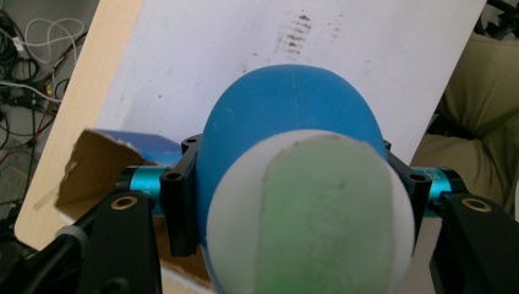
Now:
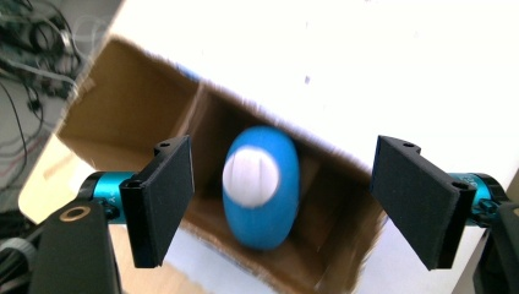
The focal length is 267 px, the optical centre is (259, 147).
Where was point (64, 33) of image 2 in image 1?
[15, 39]
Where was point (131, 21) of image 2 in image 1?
[93, 69]
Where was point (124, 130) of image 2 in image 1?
[103, 182]
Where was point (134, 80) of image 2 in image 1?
[105, 147]
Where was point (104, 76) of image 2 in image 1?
[82, 154]
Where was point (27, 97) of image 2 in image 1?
out of view
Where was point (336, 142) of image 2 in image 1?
hidden
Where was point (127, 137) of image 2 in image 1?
[106, 186]
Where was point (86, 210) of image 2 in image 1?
on the gripper
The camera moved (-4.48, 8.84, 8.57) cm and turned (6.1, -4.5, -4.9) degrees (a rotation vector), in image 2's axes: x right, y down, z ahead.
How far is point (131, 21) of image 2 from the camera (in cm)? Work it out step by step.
Match in image 1: (93, 69)
Lens distortion: small
With the camera's turn undone = (93, 69) rotated by (-6.1, 4.5, 4.9) degrees = (130, 90)
Parallax in y = 90 - 21 = 69 px
Pixels from centre = 90 - 147 = -57 px
Depth = (focal length * move down - pixels from centre * move ahead) / parallax = (267 * 8.84 - (-57) * 8.57) / 69 = (2360.28 - (-488.49)) / 69 = 2848.77 / 69 = 41.3 cm
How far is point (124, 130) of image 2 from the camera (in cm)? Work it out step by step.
Match in image 1: (103, 182)
Lens distortion: small
With the camera's turn undone = (103, 182) rotated by (-6.1, 4.5, 4.9) degrees = (124, 197)
Parallax in y = 197 - 130 = 67 px
Pixels from centre = 197 - 147 = 50 px
Depth = (focal length * move down - pixels from centre * move ahead) / parallax = (267 * 8.84 - 50 * 8.57) / 67 = (2360.28 - 428.5) / 67 = 1931.78 / 67 = 28.8 cm
